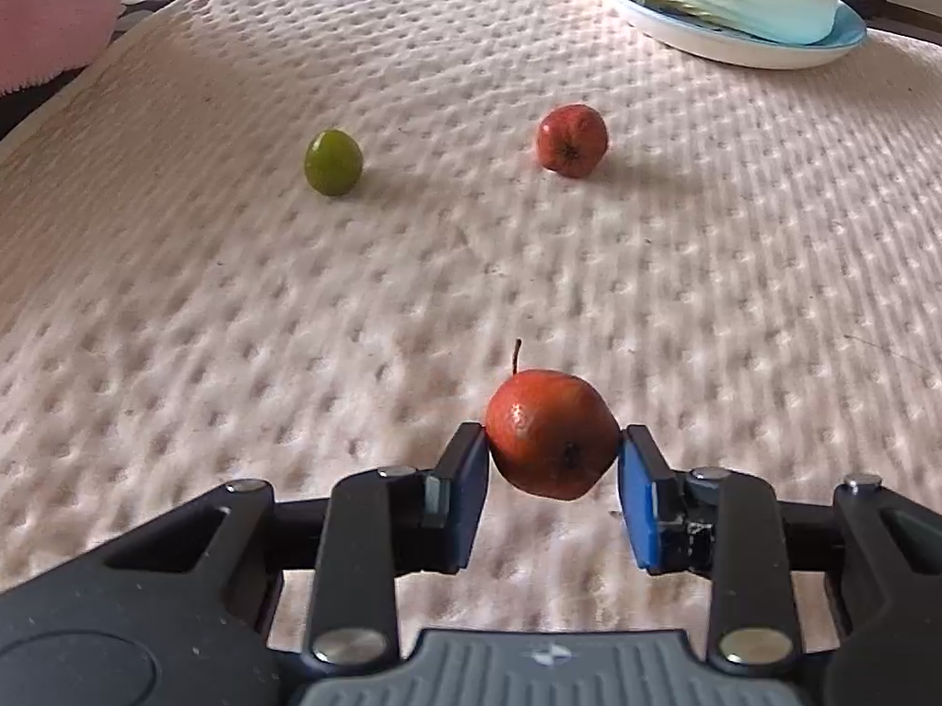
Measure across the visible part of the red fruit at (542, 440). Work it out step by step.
Actual span ~ 2.8 cm
Edges: (514, 487), (580, 378)
Span in the image = sqrt((580 - 514)**2 + (487 - 378)**2) = 127 px
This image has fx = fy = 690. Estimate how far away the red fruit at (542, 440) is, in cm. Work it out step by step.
Distance from the camera = focal length * actual span / span in the image = 690 * 2.8 / 127 = 15.2 cm
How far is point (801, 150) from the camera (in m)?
0.359
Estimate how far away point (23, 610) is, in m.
0.052
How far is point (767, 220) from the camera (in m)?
0.307
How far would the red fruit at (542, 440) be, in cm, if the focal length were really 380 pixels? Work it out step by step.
Distance from the camera = focal length * actual span / span in the image = 380 * 2.8 / 127 = 8.4 cm
